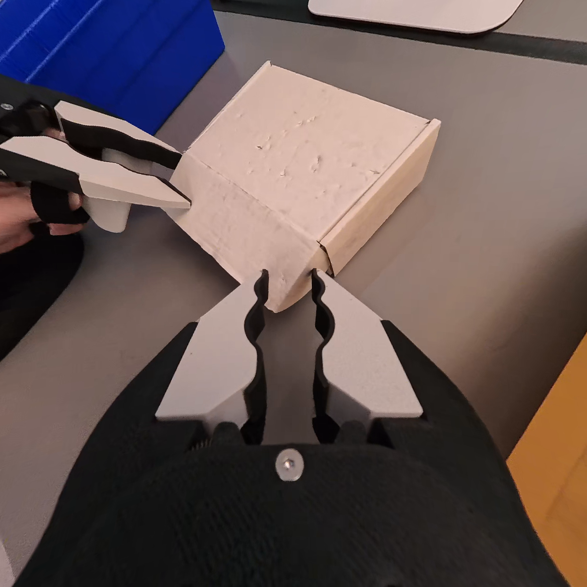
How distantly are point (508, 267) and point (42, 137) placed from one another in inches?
12.40

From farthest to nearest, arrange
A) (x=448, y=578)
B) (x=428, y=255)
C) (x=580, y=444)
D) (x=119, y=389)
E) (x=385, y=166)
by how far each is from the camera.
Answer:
(x=119, y=389), (x=428, y=255), (x=385, y=166), (x=580, y=444), (x=448, y=578)

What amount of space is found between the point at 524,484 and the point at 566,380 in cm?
6.4

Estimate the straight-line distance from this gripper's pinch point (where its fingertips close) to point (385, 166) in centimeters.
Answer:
8.5

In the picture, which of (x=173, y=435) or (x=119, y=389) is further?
(x=119, y=389)

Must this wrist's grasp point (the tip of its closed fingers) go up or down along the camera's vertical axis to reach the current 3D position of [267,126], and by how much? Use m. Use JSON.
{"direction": "up", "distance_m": 0.110}

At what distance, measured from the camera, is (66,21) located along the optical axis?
12.90 inches

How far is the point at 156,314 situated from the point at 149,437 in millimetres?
192

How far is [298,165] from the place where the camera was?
0.534ft

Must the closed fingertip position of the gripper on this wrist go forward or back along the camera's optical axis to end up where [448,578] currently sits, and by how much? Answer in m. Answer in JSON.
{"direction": "back", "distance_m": 0.116}

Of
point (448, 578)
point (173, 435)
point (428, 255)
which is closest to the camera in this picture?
point (448, 578)

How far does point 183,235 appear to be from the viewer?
0.247 meters

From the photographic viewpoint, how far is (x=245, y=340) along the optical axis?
0.086 m

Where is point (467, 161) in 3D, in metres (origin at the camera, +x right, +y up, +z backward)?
(0.138, 0.104, -0.195)

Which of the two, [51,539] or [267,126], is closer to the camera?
[51,539]

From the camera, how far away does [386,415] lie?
6.3cm

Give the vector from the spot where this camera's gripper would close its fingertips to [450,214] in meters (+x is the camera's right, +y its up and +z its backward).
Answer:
(0.120, 0.046, -0.033)

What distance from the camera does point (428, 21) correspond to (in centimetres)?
24.4

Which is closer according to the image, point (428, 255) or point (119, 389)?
point (428, 255)

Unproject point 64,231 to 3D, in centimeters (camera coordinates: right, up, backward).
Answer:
(-19.4, 5.2, -20.8)

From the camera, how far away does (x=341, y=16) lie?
280 mm

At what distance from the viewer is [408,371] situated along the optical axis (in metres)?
0.075

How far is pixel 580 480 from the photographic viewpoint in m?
0.087

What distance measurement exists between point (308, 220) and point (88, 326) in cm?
24.3

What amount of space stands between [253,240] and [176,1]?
0.984ft

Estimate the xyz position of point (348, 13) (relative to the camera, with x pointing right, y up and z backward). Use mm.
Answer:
(62, 317, -278)

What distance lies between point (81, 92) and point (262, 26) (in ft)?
0.784
